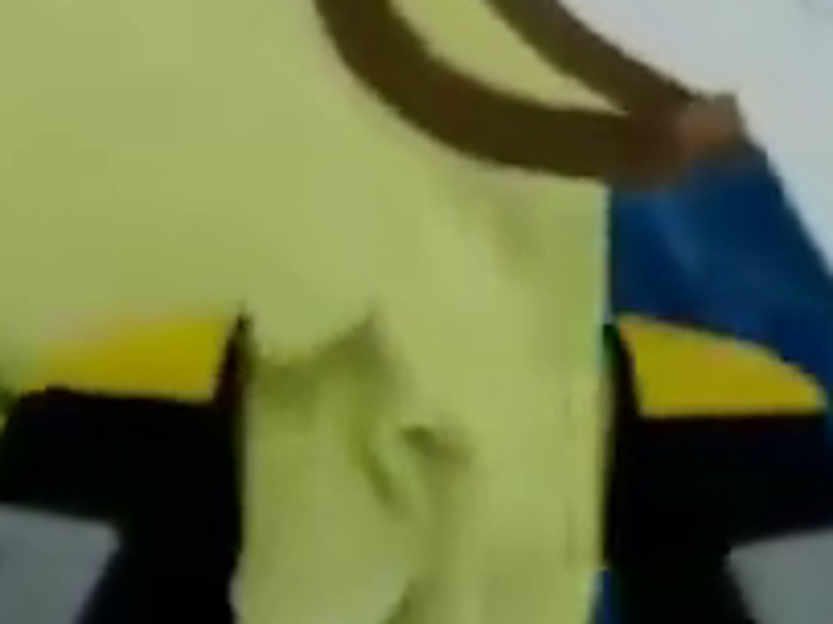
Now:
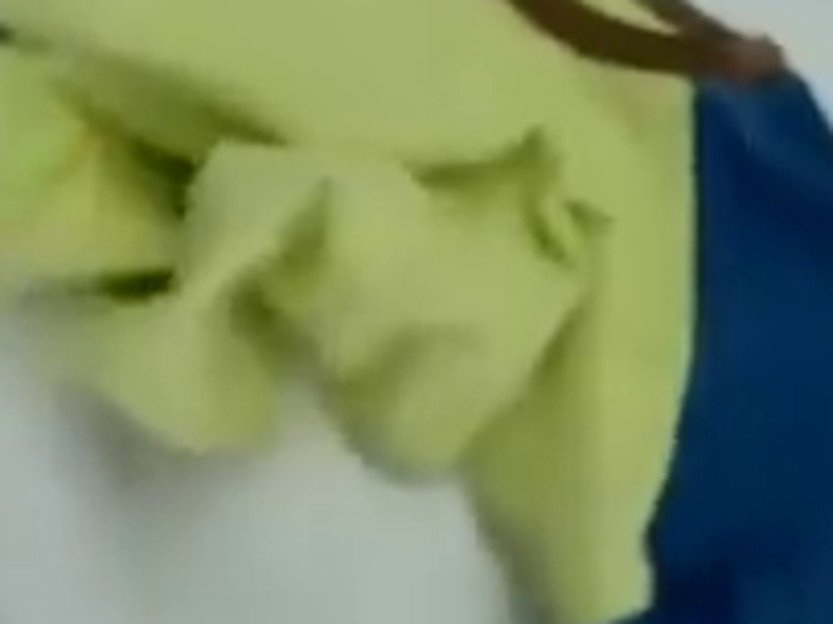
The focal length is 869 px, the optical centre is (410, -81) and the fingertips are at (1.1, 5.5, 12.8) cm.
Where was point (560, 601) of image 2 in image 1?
out of view
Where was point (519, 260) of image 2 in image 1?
[343, 512]
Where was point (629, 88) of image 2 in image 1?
[517, 195]
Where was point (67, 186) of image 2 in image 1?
out of view
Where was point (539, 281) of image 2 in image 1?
[366, 552]
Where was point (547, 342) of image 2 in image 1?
out of view
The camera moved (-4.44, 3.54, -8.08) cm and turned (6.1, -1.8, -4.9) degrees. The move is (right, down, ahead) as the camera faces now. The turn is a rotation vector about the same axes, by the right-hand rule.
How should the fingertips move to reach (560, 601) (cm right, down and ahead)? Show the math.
Same point in image 1: out of view, so can't triangulate
Estimated depth ≈ 14.5 cm
Right of the camera ≈ 3.3 cm
Down from the camera ≈ 14.9 cm
From the fingertips = (right, down, depth) - fingertips = (3.3, 14.9, 14.5) - (1.1, 5.5, 12.8) = (2.2, 9.4, 1.7) cm
Would the fingertips close on that exact spot? no
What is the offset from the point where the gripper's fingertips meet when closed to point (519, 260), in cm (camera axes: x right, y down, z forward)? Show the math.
Same point in image 1: (343, 512)
Lens distortion: too large to triangulate
Estimated depth ≈ 20.0 cm
Right of the camera ≈ 2.6 cm
Down from the camera ≈ 8.3 cm
From the fingertips = (right, down, depth) - fingertips = (2.6, 8.3, 20.0) - (1.1, 5.5, 12.8) = (1.5, 2.8, 7.2) cm
Would the fingertips close on that exact spot? no
